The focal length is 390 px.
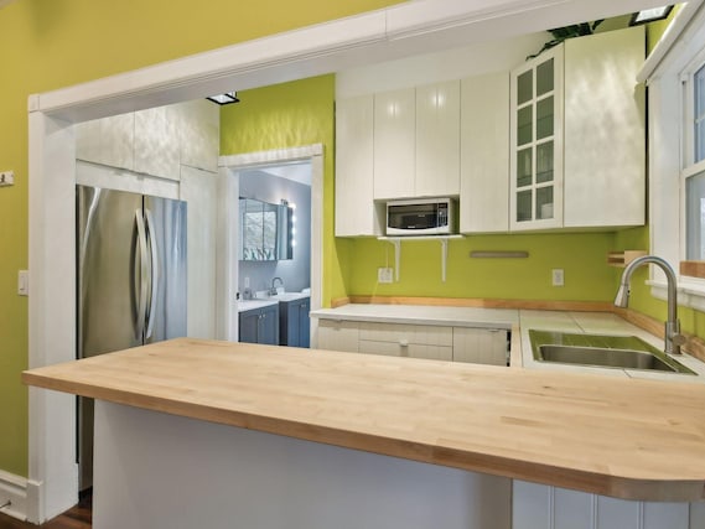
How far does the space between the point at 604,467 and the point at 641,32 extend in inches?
99.5

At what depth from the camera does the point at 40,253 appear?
6.42 feet

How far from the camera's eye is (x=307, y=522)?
1027mm

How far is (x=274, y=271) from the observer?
205 inches

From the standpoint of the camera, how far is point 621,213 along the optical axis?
2125 millimetres

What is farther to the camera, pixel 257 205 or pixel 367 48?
pixel 257 205

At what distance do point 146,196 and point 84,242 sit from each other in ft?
1.70

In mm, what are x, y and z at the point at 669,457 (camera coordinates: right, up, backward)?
(515, -313, -610)

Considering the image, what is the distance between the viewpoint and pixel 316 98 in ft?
10.4

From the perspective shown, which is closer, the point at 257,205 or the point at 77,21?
the point at 77,21

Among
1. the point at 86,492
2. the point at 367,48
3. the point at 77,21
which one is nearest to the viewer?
the point at 367,48

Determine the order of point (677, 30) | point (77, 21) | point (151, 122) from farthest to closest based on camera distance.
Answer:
point (151, 122) > point (77, 21) > point (677, 30)

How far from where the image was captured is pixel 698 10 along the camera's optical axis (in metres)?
1.35

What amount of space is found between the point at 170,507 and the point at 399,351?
1613mm

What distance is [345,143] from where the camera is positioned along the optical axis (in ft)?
9.91

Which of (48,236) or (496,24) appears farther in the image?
(48,236)

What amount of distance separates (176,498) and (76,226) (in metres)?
1.70

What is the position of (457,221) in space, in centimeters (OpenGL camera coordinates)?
(79, 32, -287)

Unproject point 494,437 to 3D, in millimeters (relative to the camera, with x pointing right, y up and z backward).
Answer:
(255, -309, -683)

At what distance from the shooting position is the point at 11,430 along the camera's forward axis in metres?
2.12

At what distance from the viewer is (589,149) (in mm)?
2189

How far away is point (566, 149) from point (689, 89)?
1.90ft

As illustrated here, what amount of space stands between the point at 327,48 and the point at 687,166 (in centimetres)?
180
